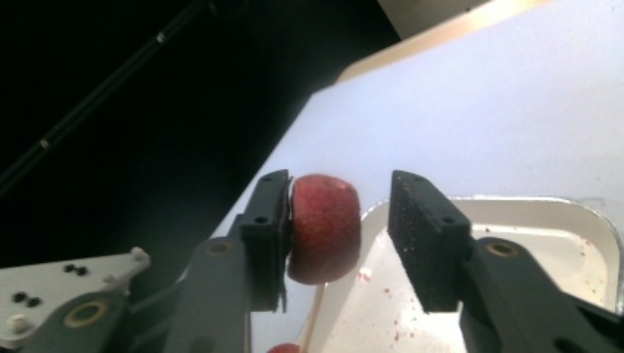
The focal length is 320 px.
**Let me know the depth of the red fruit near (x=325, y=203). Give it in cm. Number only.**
9.2

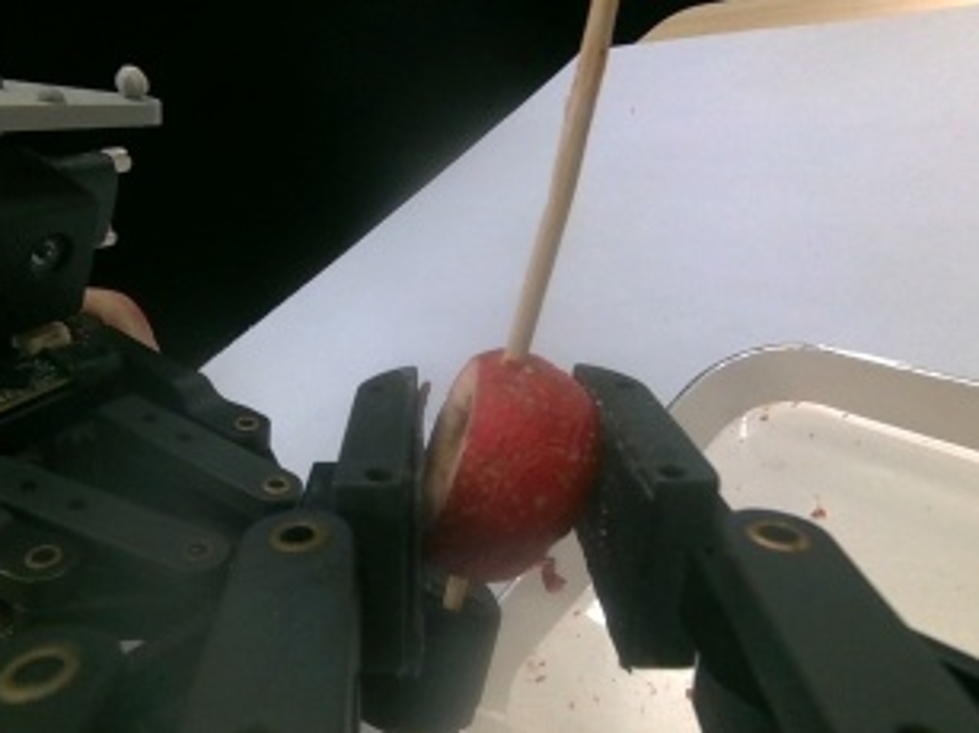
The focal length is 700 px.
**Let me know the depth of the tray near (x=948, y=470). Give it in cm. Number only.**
17.3

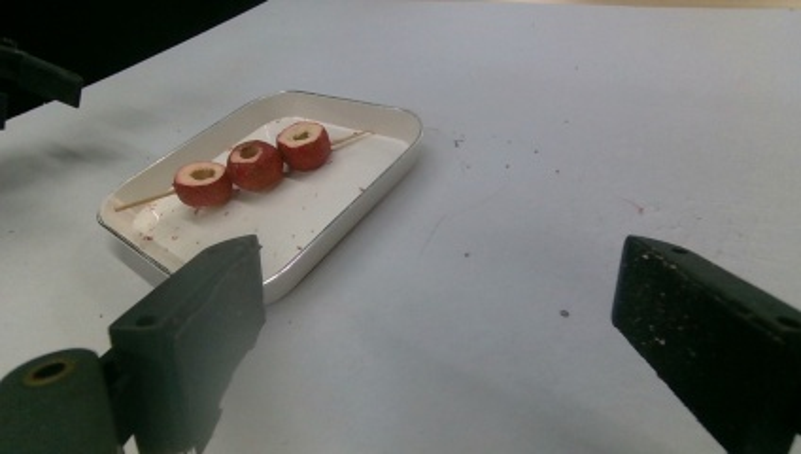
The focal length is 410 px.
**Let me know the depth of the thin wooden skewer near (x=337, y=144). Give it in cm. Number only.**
25.7

